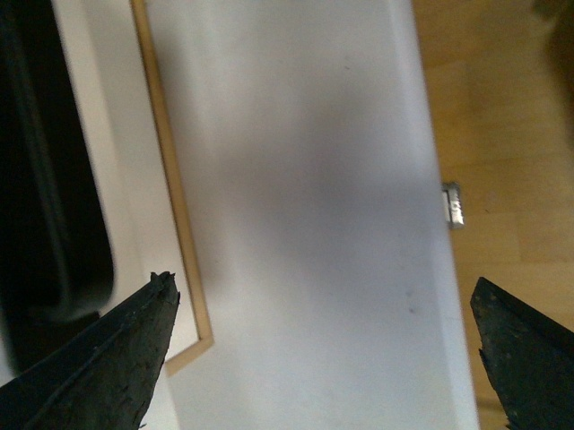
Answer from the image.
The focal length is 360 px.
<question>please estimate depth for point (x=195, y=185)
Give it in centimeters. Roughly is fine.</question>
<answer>Close to 28 centimeters.</answer>
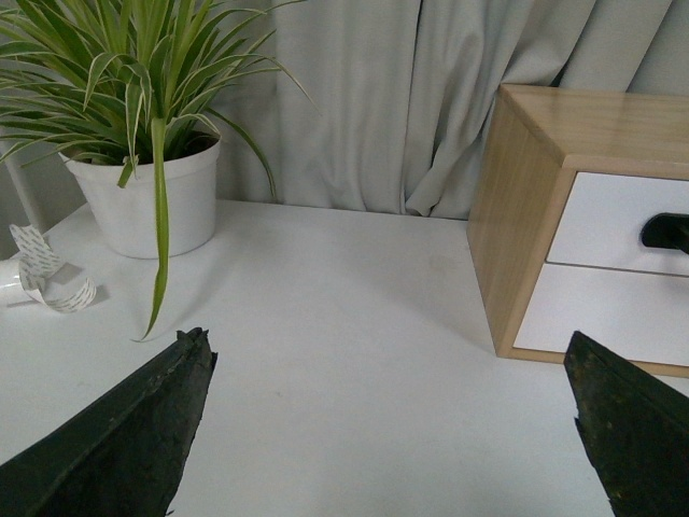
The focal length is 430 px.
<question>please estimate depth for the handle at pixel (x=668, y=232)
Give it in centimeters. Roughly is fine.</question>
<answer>Close to 32 centimeters.</answer>
